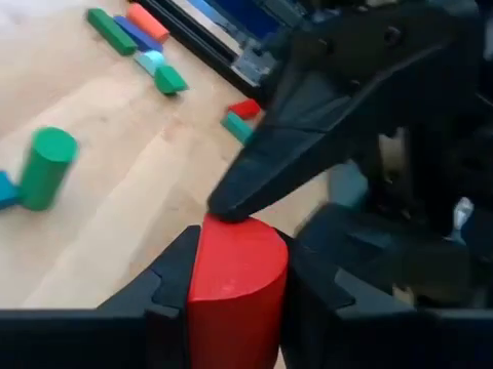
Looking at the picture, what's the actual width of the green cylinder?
25 millimeters
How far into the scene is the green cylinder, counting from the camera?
218 millimeters
